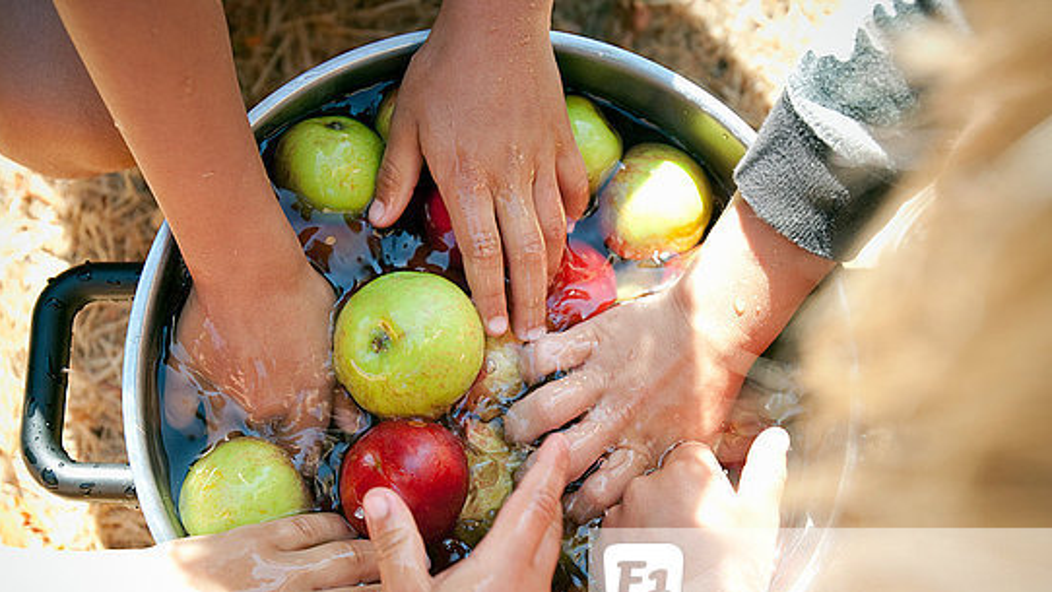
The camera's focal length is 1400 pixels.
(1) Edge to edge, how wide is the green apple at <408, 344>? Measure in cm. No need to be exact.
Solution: Probably around 7 cm.
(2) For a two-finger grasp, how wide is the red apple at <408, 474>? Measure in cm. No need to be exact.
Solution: 6 cm
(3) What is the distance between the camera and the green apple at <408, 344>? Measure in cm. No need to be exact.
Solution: Roughly 67 cm.
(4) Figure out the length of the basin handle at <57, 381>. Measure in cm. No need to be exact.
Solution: Roughly 11 cm at its longest.
